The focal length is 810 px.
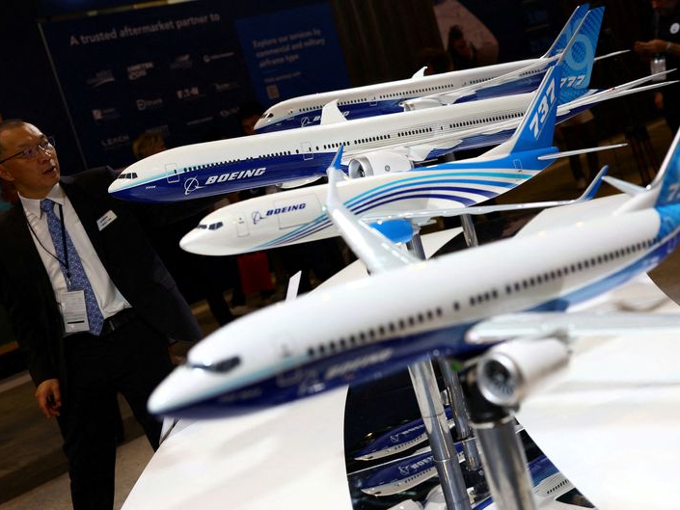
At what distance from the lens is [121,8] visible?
10.4 m

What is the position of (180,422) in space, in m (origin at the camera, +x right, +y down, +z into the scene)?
(-1.10, 1.16, 5.64)

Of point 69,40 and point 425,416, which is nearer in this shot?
point 425,416

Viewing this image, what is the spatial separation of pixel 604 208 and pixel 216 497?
255 cm

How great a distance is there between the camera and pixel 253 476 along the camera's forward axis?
4632mm

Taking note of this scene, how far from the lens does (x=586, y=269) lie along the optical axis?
2682 mm

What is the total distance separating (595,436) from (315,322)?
218cm

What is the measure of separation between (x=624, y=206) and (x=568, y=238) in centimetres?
43

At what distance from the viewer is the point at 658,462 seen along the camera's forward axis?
3.58m

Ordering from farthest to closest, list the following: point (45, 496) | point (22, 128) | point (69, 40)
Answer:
point (69, 40), point (45, 496), point (22, 128)

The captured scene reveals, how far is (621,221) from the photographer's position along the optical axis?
2867 mm

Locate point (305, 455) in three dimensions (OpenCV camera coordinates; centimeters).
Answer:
(-20, 116, 472)

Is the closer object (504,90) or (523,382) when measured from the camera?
(523,382)

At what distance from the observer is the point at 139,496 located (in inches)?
180

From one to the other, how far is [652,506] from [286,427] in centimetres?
251

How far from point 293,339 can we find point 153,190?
7.25ft

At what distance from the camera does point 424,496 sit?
182 inches

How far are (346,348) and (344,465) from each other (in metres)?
2.29

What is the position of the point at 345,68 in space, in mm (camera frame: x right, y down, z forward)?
(79, -2542, 11125)

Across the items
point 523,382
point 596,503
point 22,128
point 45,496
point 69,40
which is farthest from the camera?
point 69,40

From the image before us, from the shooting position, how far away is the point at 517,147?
3971 mm

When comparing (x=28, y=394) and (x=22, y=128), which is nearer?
(x=22, y=128)

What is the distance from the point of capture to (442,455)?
12.9ft
